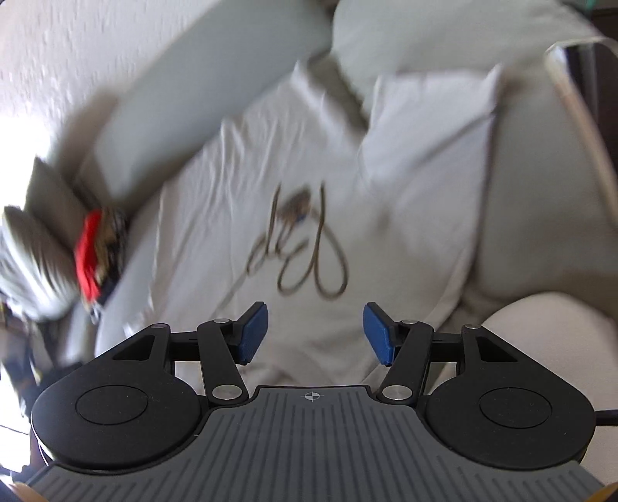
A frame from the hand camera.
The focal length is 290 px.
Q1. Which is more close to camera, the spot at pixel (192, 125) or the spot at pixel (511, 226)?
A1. The spot at pixel (511, 226).

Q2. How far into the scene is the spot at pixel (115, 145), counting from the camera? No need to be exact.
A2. About 64 centimetres.

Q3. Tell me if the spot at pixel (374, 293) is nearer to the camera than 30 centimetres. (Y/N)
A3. Y.

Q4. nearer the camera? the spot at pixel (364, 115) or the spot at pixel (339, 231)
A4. The spot at pixel (339, 231).

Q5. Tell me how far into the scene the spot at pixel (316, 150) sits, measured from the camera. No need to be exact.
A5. About 36 centimetres.

